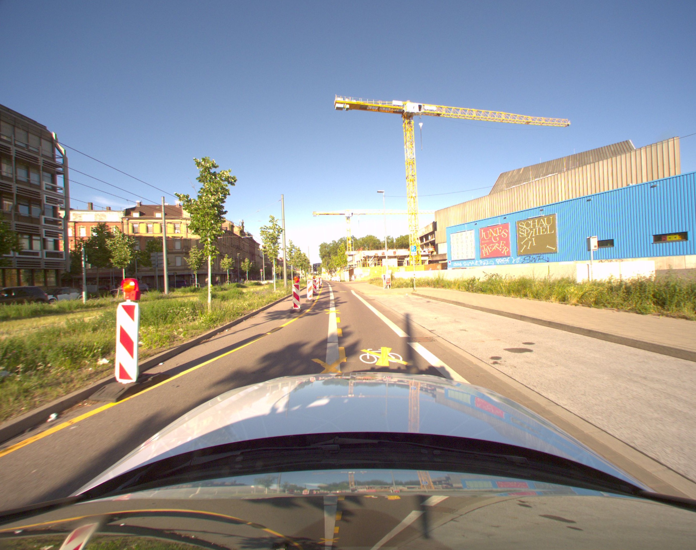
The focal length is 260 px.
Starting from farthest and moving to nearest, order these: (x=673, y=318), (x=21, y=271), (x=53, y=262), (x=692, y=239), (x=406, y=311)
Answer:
(x=53, y=262)
(x=21, y=271)
(x=692, y=239)
(x=406, y=311)
(x=673, y=318)

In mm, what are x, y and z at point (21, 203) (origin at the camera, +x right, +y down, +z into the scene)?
(-38119, -7986, 29968)

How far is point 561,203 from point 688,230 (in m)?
9.75

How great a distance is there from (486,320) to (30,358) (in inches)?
391

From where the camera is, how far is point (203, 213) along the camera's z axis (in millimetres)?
9519

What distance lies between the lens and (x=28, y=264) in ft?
97.5

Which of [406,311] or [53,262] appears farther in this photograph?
[53,262]

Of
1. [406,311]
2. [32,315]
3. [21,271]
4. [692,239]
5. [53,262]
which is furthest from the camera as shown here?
[53,262]

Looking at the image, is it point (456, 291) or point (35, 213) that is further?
point (35, 213)

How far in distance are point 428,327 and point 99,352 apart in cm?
728

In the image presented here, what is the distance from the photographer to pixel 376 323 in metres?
8.12

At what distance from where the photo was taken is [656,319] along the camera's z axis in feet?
19.1

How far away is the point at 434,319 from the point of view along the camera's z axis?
27.1 feet

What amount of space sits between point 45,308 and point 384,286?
21.0 metres

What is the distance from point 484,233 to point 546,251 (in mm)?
8431

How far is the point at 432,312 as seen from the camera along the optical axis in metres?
9.86

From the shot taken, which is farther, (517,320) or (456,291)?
(456,291)

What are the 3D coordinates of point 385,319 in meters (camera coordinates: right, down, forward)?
(1.11, 1.54, 8.73)

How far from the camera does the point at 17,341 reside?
187 inches

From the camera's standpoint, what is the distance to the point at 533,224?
3146 centimetres

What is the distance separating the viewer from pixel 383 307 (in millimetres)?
12017

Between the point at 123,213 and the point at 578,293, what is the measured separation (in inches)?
3150

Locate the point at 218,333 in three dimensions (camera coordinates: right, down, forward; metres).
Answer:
(-3.57, 1.58, 6.92)
